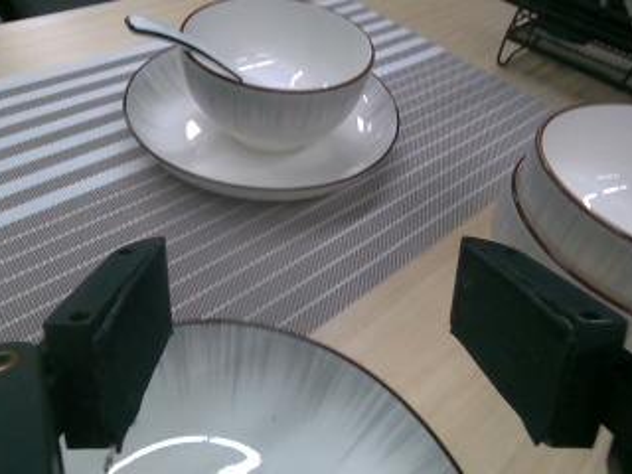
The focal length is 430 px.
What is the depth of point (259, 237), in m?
0.250
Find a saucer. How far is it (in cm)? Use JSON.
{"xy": [239, 172], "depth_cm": 27.3}
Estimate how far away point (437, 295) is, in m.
0.234
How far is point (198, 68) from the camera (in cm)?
22.6
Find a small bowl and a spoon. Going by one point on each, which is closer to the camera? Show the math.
Small bowl: at (301, 54), depth ≈ 29.4 cm
Spoon: at (143, 24), depth ≈ 21.4 cm
Comparison: 21.4 < 29.4
Closer to the camera: spoon
